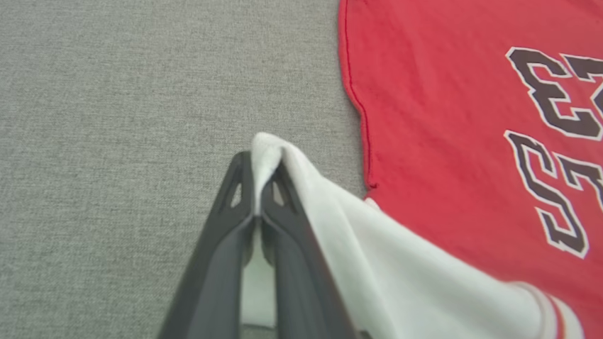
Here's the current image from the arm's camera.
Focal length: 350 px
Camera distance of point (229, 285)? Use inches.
3 in
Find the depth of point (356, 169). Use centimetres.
18 cm
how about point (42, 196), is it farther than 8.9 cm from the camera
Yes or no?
Yes
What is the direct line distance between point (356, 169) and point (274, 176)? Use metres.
0.10 m
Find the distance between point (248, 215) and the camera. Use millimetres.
79 mm
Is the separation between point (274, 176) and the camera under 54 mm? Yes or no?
No
